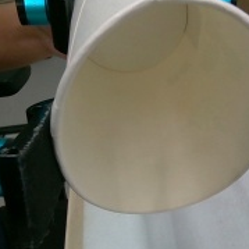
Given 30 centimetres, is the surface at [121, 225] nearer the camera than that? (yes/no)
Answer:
Yes
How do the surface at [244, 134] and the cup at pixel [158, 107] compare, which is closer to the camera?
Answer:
The surface at [244, 134] is closest.
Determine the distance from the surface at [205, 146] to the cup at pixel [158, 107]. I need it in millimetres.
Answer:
Approximately 30 millimetres.
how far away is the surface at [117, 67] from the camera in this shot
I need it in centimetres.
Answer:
About 14.8 centimetres from the camera.
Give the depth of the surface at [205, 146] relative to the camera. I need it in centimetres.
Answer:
Depth: 11.2 centimetres.
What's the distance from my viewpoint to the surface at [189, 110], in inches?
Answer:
Roughly 4.8 inches from the viewpoint.
